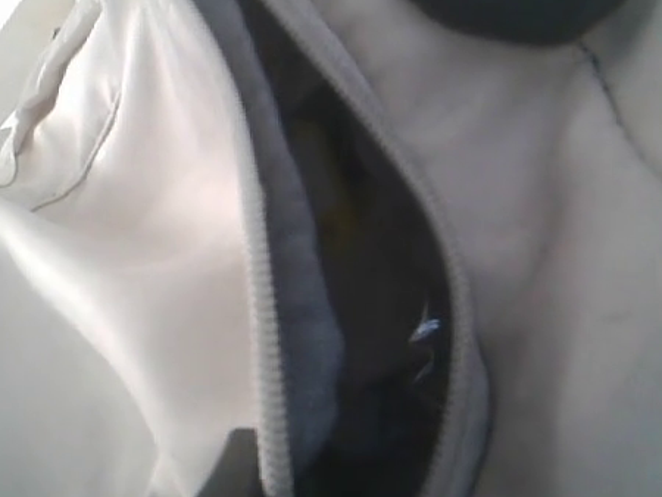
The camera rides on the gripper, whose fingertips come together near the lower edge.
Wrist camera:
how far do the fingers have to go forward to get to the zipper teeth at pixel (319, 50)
roughly 25 mm
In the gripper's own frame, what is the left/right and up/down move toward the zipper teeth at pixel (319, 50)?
right: 7 mm / up: 68 mm
